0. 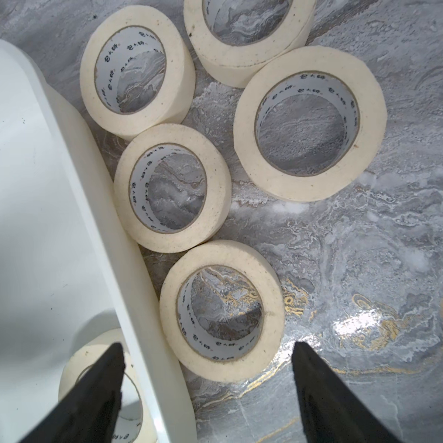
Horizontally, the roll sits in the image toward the left.
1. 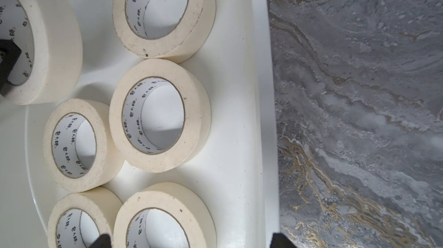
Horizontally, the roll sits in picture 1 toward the left.
